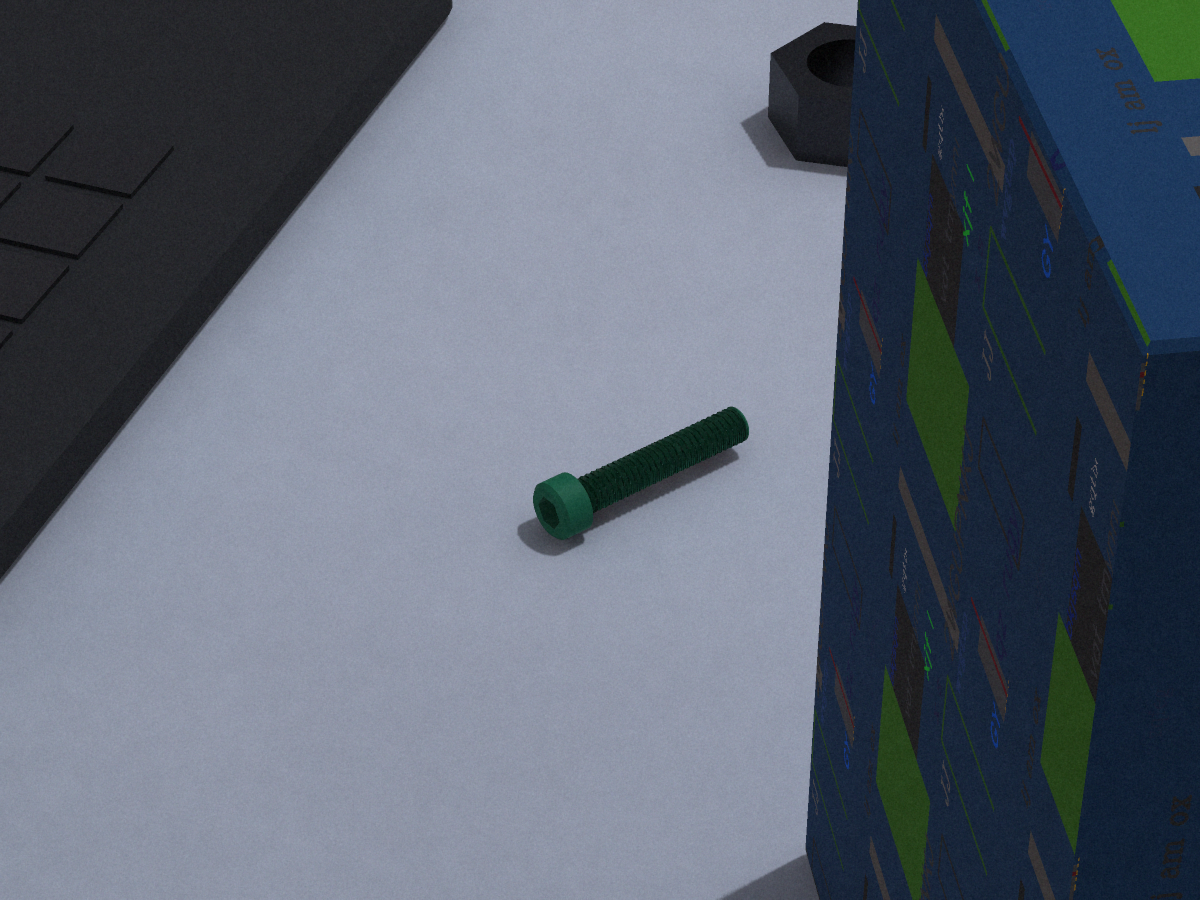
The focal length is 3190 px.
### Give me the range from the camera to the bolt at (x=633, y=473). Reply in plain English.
It's about 48.2cm away.

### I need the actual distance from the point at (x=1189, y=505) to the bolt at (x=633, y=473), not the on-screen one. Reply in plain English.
Around 22.3cm.

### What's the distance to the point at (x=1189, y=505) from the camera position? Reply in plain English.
The point at (x=1189, y=505) sits about 26.3cm away.

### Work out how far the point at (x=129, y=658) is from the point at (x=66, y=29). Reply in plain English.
About 15.9cm.

